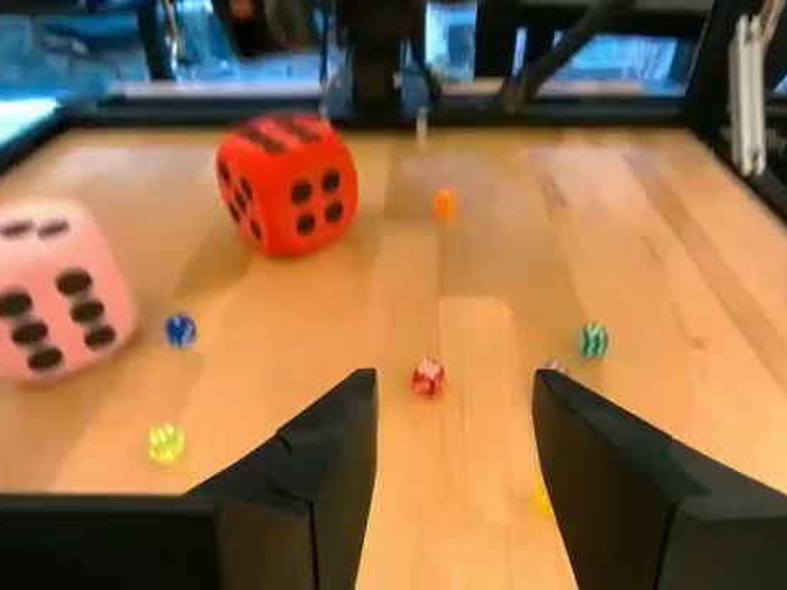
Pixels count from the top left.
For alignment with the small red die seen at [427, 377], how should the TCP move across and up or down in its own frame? Right: 0.3 centimetres; down: 8.3 centimetres.
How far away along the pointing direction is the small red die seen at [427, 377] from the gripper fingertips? Approx. 16.2 centimetres.
